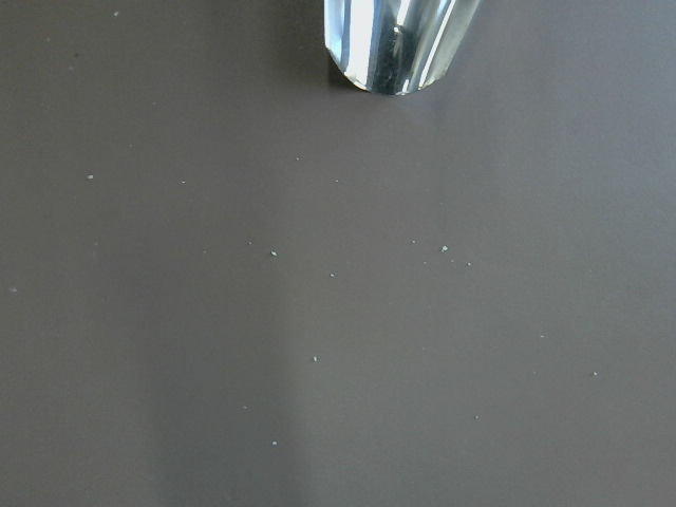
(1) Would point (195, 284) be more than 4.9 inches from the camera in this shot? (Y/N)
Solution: Y.
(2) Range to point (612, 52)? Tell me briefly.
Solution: The z-distance from the camera to point (612, 52) is 11.0 inches.
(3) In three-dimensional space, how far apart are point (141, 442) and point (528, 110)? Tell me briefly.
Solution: A straight line from point (141, 442) to point (528, 110) would be 12.2 inches long.
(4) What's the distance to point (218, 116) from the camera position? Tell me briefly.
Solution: From the viewpoint of this photo, point (218, 116) is 11.3 inches away.
